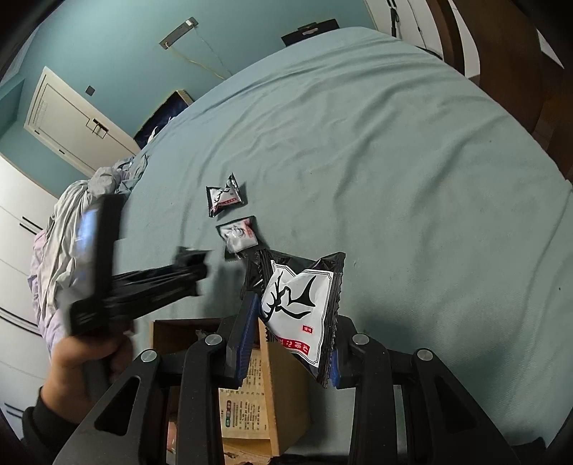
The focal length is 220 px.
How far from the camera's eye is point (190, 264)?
23.0cm

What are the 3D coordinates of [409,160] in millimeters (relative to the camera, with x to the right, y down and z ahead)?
(153, -102, 230)

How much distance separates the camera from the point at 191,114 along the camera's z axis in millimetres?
708

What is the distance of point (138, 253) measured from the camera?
1.482ft

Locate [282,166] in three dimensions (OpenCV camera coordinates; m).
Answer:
(-0.006, -0.117, 0.326)

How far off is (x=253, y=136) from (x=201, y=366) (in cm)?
43.0

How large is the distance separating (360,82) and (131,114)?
2.070m

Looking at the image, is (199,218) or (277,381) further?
(199,218)

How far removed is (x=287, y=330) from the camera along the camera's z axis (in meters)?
0.094

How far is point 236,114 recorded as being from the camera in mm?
492

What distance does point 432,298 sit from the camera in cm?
16.8

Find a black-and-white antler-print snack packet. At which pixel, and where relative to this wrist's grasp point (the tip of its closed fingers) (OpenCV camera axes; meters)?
[301,307], offset (0.005, -0.008, -0.035)

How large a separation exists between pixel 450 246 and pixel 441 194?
61 mm

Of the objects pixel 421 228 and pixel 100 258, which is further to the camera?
pixel 421 228

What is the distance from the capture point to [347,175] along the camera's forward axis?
26.4cm

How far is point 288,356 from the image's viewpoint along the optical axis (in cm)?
18.0

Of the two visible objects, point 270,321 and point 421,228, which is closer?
point 270,321

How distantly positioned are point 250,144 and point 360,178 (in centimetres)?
24.1
